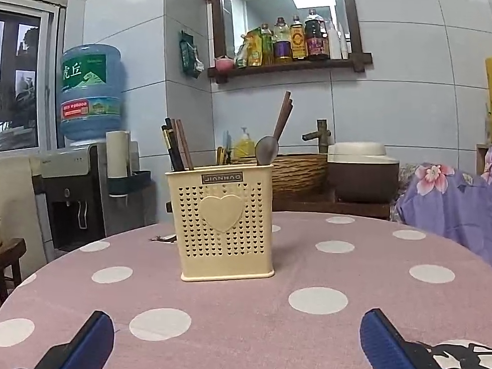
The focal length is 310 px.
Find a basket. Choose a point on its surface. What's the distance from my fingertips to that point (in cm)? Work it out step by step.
Where the fingertips would meet: pixel (239, 309), depth ≈ 12.9 cm
Basket: pixel (220, 205), depth ≈ 40.4 cm
Ahead = object depth - fingertip depth = 40.4 - 12.9 = 27.5 cm
Right of the fingertips ≈ -2.2 cm
Down from the fingertips ≈ -6.2 cm
Total distance = √(ahead² + right² + down²) = √(27.5² + (-2.2)² + (-6.2)²) = 28.3 cm
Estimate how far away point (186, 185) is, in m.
0.397
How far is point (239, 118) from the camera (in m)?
1.444
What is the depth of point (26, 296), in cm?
38.3
